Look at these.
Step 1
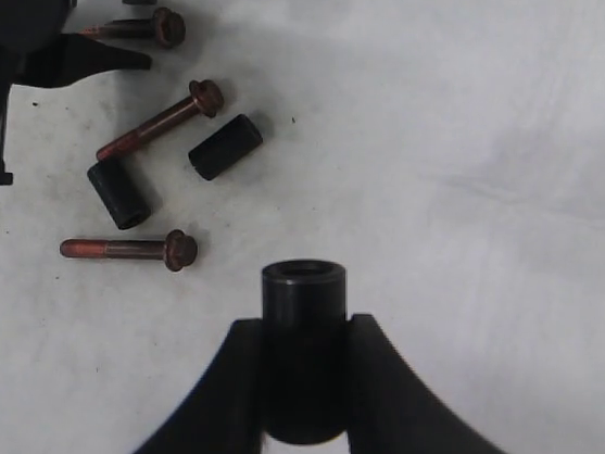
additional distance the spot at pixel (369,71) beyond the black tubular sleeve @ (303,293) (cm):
14.9
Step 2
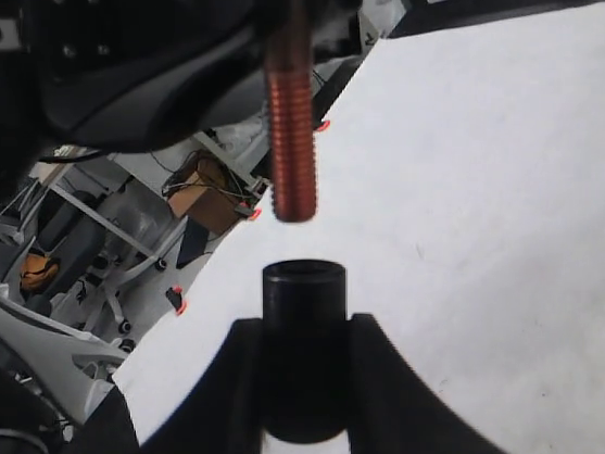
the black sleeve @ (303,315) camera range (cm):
10.5
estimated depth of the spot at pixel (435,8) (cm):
74.1
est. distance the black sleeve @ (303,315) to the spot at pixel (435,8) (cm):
73.9
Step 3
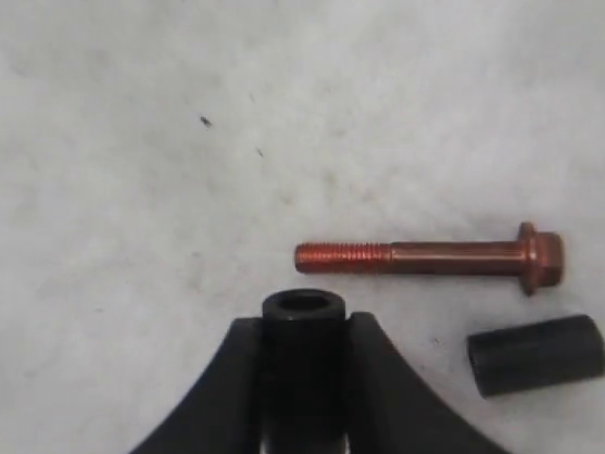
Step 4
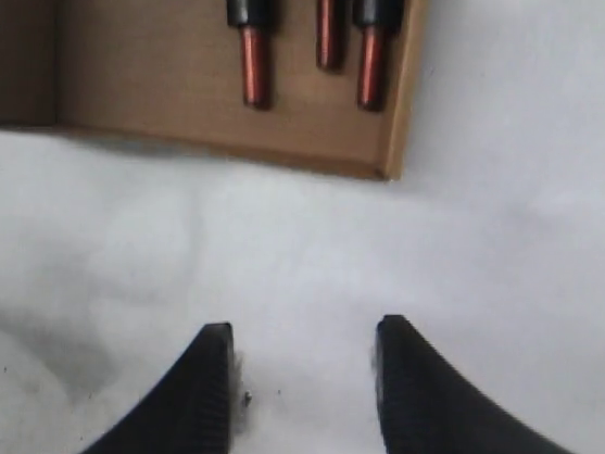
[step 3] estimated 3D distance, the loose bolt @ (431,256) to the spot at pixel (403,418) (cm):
6.4
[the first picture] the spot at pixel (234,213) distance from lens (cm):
26.9
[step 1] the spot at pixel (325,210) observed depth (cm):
25.9
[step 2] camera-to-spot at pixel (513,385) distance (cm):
33.5
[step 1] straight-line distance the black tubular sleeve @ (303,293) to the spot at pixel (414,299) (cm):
15.7
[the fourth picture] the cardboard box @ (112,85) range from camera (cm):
22.5
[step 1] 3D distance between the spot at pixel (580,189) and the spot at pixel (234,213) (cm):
16.0
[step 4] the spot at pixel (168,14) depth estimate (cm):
21.5
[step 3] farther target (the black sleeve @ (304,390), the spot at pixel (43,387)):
spot at pixel (43,387)
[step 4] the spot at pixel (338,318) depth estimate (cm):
23.3
